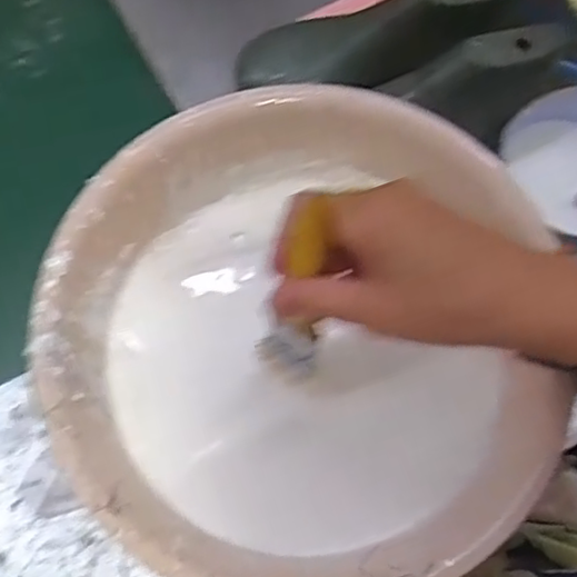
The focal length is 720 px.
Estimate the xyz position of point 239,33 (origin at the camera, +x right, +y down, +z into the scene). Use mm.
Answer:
(-42, -212, 637)

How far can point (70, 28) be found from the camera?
641 mm

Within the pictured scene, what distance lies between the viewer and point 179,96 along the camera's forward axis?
0.627 m

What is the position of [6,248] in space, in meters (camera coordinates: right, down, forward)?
(-0.235, -0.032, 0.601)

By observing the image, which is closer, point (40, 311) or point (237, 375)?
point (40, 311)

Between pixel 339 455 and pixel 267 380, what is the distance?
70mm

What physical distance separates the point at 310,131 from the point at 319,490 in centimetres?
23.8

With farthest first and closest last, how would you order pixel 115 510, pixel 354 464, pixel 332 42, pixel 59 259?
pixel 332 42, pixel 354 464, pixel 59 259, pixel 115 510

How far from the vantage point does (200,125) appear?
0.466m

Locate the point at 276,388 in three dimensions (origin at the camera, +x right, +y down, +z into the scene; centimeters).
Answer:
(-0.8, 6.9, 48.6)

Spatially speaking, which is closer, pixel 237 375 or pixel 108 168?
pixel 108 168

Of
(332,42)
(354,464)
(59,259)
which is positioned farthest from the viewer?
(332,42)

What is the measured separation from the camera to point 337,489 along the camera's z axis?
479mm

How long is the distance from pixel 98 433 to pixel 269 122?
22.3cm

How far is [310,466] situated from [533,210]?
0.705ft

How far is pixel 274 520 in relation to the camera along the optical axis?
0.482 meters

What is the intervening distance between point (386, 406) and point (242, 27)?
1.162ft

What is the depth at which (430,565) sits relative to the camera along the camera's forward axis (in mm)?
385

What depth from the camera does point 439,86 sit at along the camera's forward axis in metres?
0.508

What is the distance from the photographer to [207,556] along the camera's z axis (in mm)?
399

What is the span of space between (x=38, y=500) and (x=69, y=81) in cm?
35.2

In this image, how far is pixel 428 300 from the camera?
0.316m

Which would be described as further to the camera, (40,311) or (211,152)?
(211,152)
